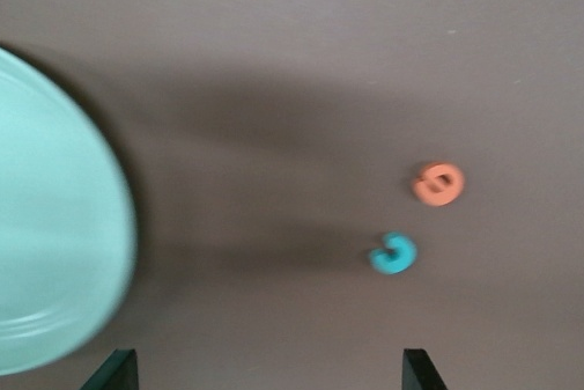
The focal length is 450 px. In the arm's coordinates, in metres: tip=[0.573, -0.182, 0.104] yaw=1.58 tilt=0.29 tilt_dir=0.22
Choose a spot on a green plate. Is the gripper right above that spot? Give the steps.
Green plate: pixel (32, 236)
Going straight down, the gripper lands at: (269, 224)
Error right in the picture ≈ -0.135 m
Error up in the picture ≈ 0.002 m
Picture right, in the arm's axes = (cos(yaw), sin(yaw)) = (cos(1.58), sin(1.58)) = (-0.009, 1.000)
Picture up, in the arm's axes = (-sin(yaw), cos(yaw)) = (-1.000, -0.009)
Move = error right * picture right + error up * picture up = -0.135 * (-0.009, 1.000) + 0.002 * (-1.000, -0.009) = (-0.001, -0.135) m
Target = tip + move = (0.573, -0.182) + (-0.001, -0.135) = (0.572, -0.317) m
Length of the move = sqrt((-0.001)^2 + (-0.135)^2) = 0.135 m
Lined up (within 0.02 m)? 0.135 >= 0.02, so no
